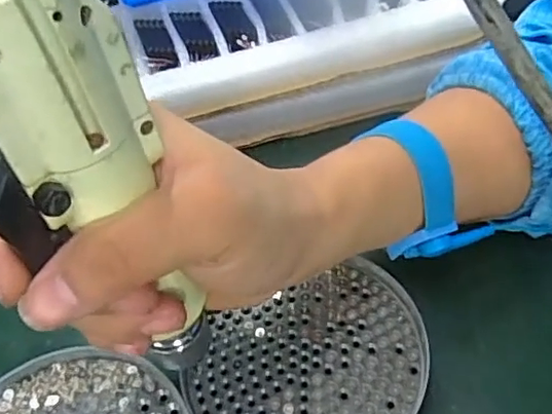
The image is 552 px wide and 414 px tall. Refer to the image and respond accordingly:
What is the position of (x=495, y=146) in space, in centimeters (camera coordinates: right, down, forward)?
(10.6, -2.9, 27.8)

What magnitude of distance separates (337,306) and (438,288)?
0.056 metres

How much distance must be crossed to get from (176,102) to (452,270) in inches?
7.30

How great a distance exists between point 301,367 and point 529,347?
0.114 metres

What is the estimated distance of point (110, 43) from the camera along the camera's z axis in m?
0.161

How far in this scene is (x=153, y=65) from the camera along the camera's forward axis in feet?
1.166

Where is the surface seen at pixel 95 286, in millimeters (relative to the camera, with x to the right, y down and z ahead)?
(-53, 23, 176)

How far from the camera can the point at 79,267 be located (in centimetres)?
17.5

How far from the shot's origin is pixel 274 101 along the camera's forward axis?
0.366 meters

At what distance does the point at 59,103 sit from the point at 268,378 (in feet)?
0.583

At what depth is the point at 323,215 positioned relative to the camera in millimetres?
231

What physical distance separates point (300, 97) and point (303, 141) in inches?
1.33

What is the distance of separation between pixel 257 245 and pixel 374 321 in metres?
0.123

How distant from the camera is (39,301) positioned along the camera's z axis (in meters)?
0.179

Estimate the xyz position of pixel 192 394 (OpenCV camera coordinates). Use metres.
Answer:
(-0.039, 0.088, 0.281)

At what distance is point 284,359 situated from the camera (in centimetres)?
28.8

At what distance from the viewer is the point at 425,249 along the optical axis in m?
0.280

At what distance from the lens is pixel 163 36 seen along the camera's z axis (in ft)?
1.223
